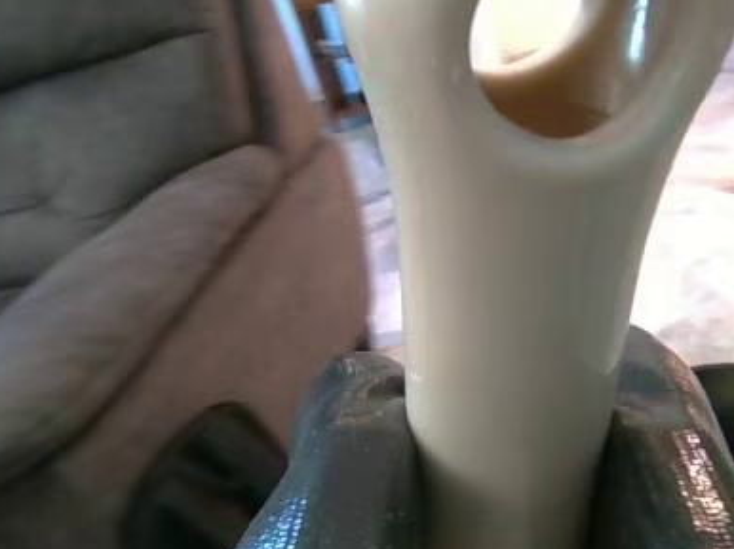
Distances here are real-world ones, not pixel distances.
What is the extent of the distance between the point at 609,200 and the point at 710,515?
27 mm

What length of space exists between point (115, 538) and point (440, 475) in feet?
2.859

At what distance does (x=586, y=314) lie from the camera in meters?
0.064

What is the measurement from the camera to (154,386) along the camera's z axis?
911mm

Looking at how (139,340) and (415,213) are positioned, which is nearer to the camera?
(415,213)

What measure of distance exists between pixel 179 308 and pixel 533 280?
93.7 cm

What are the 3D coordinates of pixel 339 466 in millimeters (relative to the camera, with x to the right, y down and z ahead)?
(-2, 17, 66)

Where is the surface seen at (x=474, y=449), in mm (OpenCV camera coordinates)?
(10, 16, 71)

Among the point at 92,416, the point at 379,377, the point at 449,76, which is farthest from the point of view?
the point at 92,416

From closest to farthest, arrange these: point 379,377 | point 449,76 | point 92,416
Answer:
point 449,76
point 379,377
point 92,416

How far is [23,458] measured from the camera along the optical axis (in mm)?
815

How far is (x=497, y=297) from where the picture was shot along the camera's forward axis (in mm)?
63

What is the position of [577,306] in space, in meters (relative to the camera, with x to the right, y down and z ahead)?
(0.018, 0.003, 0.063)

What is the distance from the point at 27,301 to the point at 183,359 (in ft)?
0.638

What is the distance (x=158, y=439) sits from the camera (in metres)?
0.903

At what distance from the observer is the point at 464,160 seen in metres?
0.059

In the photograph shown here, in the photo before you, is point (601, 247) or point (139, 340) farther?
point (139, 340)

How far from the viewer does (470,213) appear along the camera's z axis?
6.1 cm

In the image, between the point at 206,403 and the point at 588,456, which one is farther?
the point at 206,403

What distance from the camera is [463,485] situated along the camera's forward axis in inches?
2.90

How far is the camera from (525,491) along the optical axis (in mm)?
72

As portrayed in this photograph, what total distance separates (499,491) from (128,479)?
0.863 meters

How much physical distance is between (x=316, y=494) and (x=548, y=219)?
2.9cm
